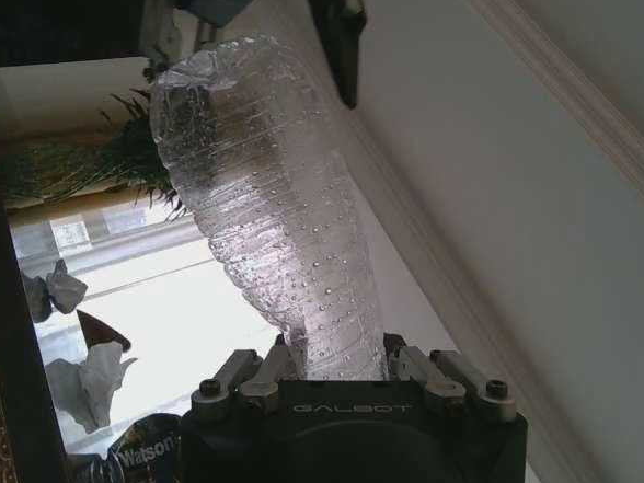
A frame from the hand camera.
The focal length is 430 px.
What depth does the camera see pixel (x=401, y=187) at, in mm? 2275 millimeters.
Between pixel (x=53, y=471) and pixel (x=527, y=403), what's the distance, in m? 2.073 meters.
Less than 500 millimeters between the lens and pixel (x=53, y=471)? Yes.
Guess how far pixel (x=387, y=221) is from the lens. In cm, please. 219.0 centimeters.
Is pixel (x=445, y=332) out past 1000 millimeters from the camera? Yes.
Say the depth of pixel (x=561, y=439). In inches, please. 72.3 inches.
